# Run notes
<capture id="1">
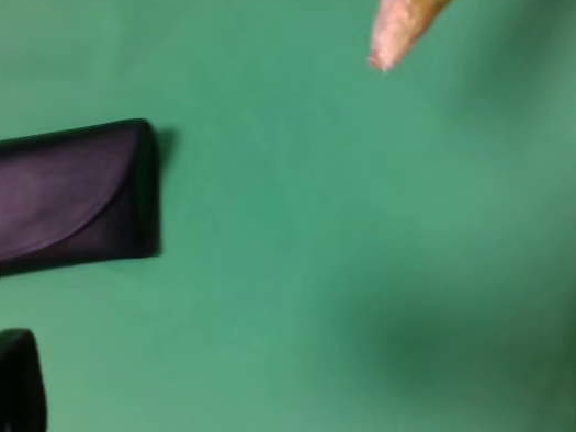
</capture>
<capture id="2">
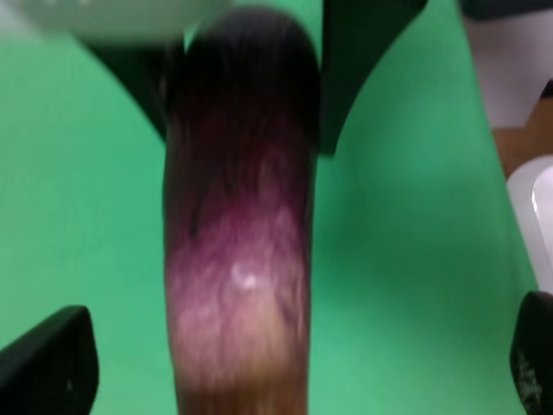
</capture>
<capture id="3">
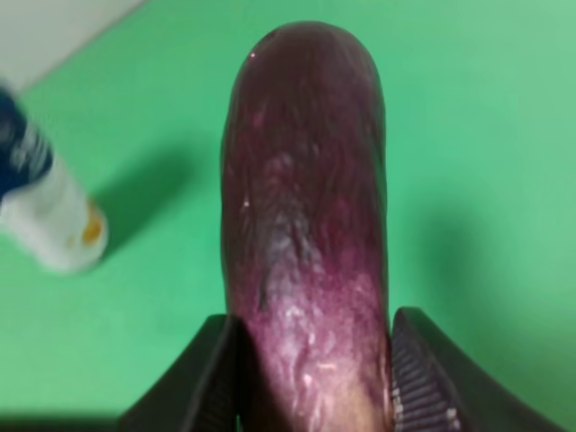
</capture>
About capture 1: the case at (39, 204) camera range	25.3 cm.
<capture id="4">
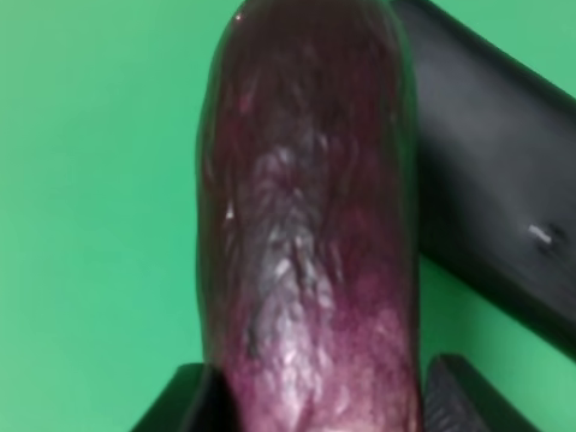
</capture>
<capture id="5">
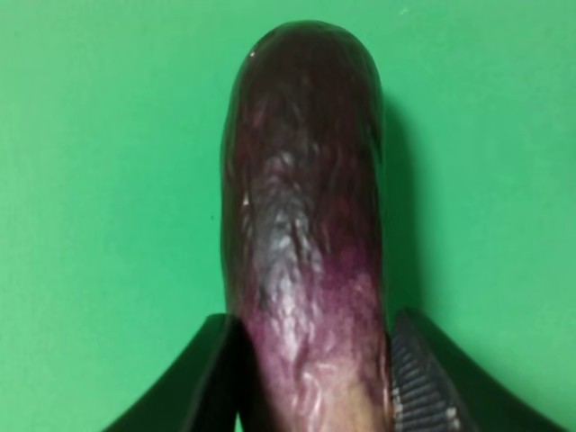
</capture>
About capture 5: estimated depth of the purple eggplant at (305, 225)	10.3 cm.
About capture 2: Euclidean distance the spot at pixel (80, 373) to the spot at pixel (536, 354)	9.9 cm.
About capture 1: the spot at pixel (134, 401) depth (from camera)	27.1 cm.
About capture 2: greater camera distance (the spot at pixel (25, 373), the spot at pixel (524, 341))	The spot at pixel (524, 341).
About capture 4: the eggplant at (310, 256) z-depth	10.4 cm.
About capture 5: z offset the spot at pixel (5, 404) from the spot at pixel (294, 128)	3.8 cm.
